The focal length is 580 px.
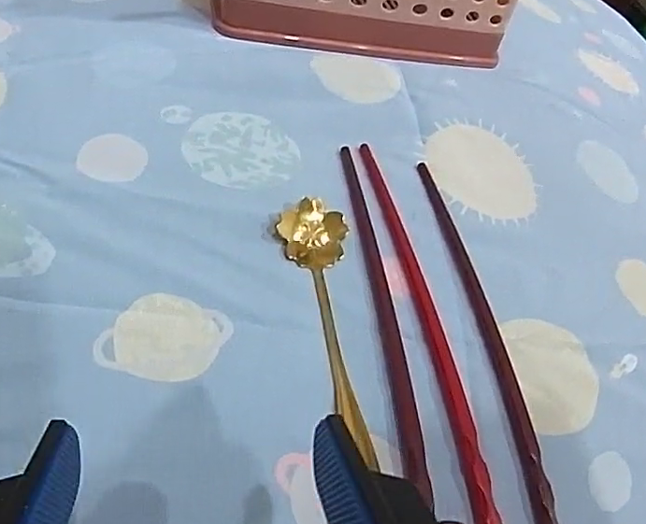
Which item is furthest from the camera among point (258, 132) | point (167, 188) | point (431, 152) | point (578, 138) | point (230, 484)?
point (578, 138)

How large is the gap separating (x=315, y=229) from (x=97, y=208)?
0.084 meters

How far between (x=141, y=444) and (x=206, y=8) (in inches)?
10.39

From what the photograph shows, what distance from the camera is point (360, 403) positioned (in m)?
0.188

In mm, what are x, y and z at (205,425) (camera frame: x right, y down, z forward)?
(-35, 50, 169)

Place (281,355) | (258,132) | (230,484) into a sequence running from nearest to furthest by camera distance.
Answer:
(230,484), (281,355), (258,132)

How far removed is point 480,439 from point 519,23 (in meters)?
0.356

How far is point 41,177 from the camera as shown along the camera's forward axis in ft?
0.690

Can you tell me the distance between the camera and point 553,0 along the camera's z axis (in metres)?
0.495

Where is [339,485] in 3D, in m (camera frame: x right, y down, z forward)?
(0.005, 0.043, 0.105)

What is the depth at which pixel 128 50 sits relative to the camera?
0.904 feet

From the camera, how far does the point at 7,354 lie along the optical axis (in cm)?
16.3

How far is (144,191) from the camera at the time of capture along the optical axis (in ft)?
0.720

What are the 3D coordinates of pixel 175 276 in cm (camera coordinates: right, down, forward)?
(-5.2, 0.5, 19.9)

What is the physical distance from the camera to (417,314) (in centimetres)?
21.6

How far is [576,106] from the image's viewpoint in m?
0.354

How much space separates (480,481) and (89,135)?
8.17 inches

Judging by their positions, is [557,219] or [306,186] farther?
[557,219]

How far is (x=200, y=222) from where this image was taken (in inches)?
8.52

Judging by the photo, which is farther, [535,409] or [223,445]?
[535,409]

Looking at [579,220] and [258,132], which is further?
[579,220]

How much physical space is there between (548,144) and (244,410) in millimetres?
238

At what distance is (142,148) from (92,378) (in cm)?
10.9
